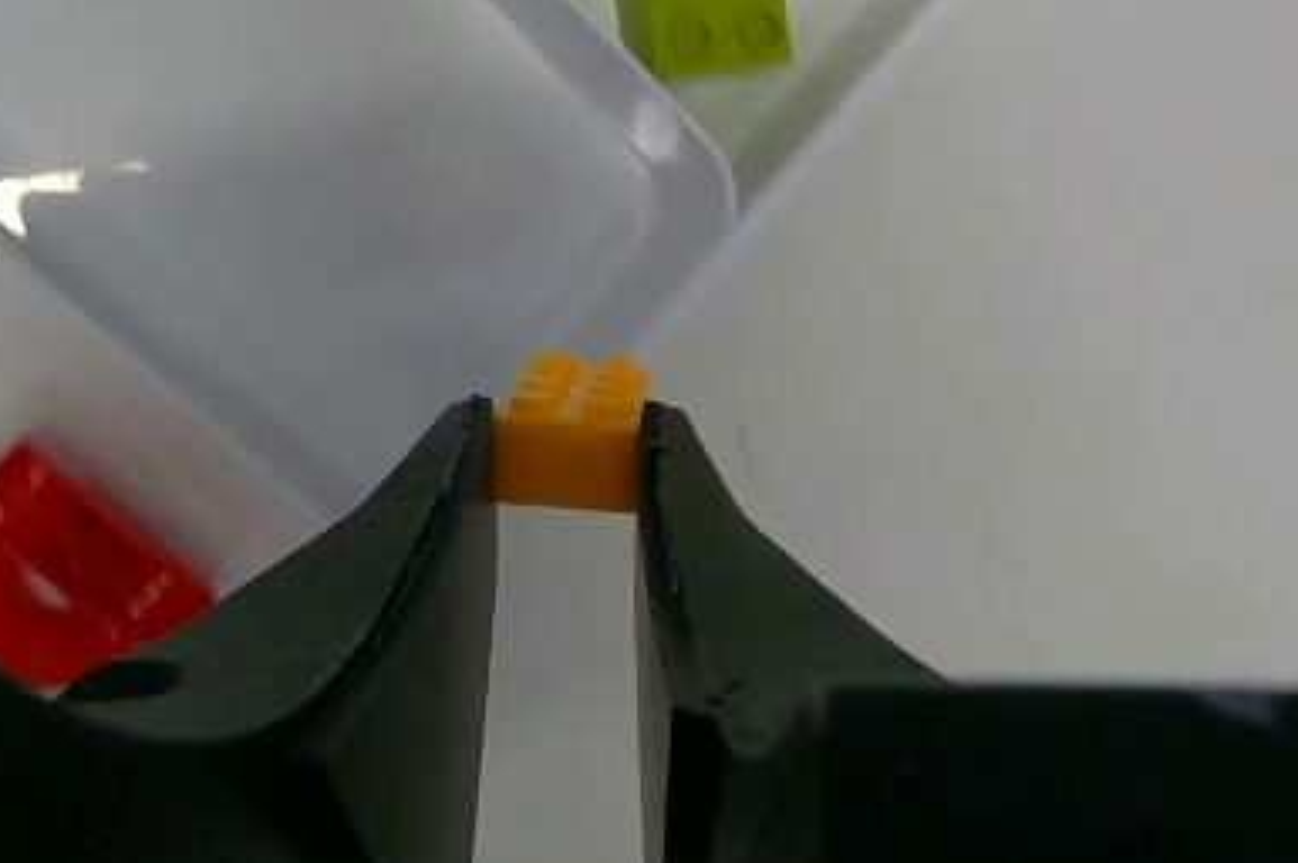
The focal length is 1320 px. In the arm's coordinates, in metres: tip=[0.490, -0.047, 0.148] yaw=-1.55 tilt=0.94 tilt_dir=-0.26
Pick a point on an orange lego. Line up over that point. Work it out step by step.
Orange lego: pixel (568, 423)
Going straight down, the gripper lands at: (567, 427)
Error right in the picture: about -0.003 m
Error up in the picture: about 0.001 m
Picture right, in the arm's axes = (cos(yaw), sin(yaw)) = (cos(-1.55), sin(-1.55)) = (0.021, -1.000)
Picture up, in the arm's axes = (-sin(yaw), cos(yaw)) = (1.000, 0.021)
Move = error right * picture right + error up * picture up = -0.003 * (0.021, -1.000) + 0.001 * (1.000, 0.021) = (0.001, 0.003) m
Target = tip + move = (0.490, -0.047) + (0.001, 0.003) = (0.491, -0.044) m
Length of the move = sqrt(0.001^2 + 0.003^2) = 0.003 m
Lined up to begin with (within 0.02 m)? 0.003 < 0.02, so yes
